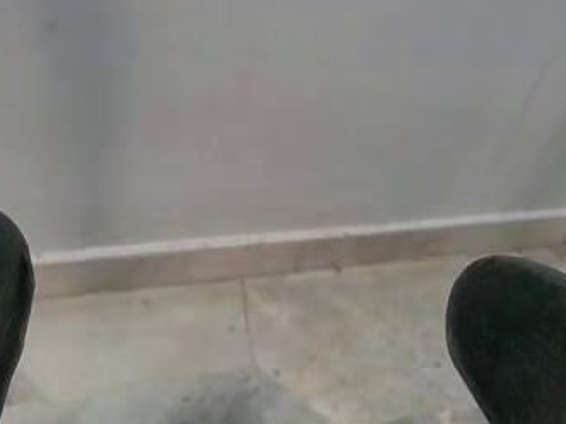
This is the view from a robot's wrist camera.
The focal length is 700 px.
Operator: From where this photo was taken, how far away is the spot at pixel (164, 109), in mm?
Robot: 876
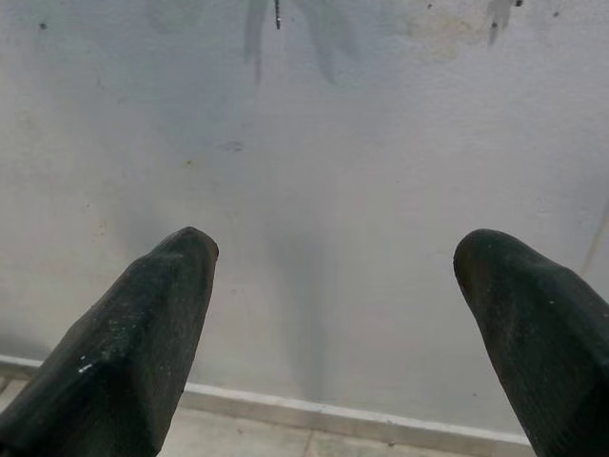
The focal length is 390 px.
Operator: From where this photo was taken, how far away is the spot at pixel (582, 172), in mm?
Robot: 461
